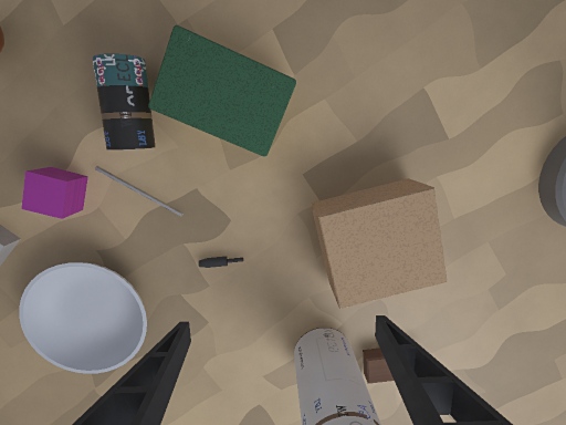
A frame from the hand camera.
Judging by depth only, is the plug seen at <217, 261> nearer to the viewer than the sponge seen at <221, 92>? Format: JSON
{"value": false}
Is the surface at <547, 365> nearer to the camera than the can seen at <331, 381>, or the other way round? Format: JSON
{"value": "can seen at <331, 381>"}
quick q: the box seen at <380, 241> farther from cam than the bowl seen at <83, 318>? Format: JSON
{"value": false}
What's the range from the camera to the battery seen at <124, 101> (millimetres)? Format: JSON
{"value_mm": 223}
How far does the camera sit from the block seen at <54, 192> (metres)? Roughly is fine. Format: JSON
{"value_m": 0.24}
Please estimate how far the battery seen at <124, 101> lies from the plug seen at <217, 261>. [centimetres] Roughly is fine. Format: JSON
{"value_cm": 14}
